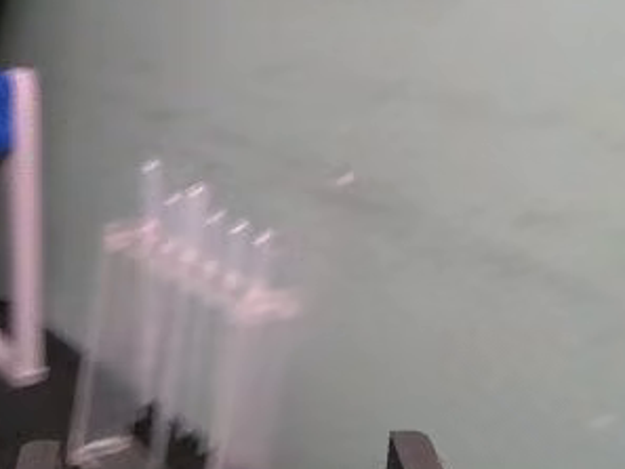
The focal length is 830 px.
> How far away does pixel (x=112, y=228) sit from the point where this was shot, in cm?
Estimated at 58.7 centimetres.
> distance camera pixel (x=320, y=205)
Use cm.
It's 95.9 centimetres away.
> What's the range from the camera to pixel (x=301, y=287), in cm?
Looks like 98.2 centimetres.
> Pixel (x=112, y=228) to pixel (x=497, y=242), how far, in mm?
Roughly 387 millimetres.
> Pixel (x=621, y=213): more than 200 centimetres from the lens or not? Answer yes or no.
no
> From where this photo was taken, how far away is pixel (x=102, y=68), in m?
1.243 metres from the camera.
